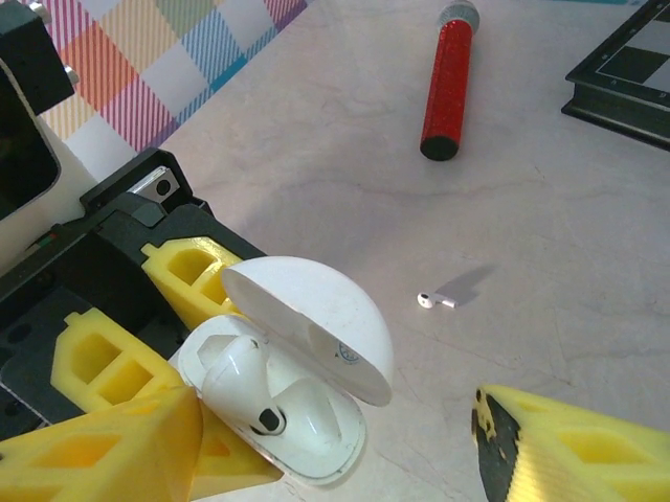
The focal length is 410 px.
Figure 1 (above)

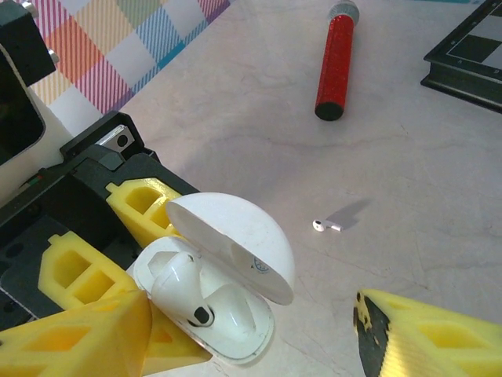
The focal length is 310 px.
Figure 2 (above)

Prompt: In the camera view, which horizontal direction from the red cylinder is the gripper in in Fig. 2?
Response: Left

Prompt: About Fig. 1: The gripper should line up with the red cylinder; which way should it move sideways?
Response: Right

